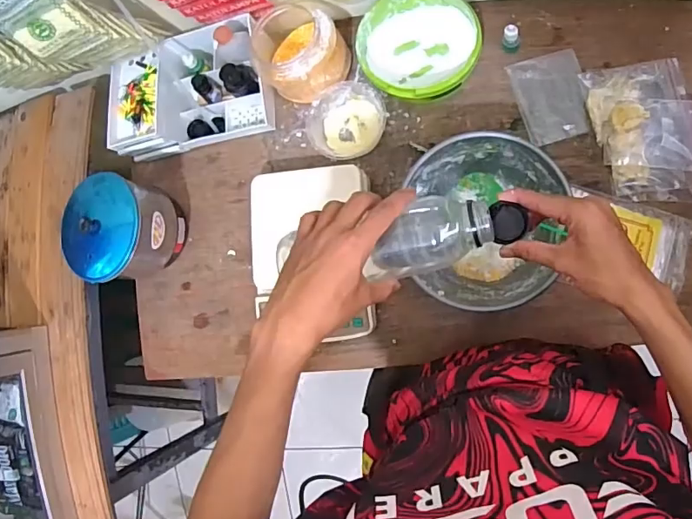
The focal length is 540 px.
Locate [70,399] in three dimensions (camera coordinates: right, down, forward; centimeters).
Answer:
(-42.8, 19.7, 72.0)

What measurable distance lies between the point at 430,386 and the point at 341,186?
28.3 cm

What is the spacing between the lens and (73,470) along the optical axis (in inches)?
28.22

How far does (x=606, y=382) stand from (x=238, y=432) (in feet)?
1.047

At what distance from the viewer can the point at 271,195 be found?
687 mm

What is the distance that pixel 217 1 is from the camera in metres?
0.590

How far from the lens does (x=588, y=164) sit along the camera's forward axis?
0.633 m

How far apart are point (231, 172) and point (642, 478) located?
0.636m

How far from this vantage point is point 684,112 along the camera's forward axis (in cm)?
57.7

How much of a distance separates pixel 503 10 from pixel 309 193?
36.9 centimetres

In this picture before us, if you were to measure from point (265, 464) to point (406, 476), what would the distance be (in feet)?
0.369

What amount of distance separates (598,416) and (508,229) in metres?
0.183

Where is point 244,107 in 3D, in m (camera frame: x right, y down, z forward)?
(-0.149, -0.215, 0.737)

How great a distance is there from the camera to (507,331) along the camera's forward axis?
0.639 metres

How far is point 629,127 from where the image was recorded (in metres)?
0.580

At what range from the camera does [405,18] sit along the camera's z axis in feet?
2.284

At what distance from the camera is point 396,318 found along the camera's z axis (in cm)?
68.6

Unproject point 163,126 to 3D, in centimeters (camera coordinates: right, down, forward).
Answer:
(-25.7, -18.4, 69.8)
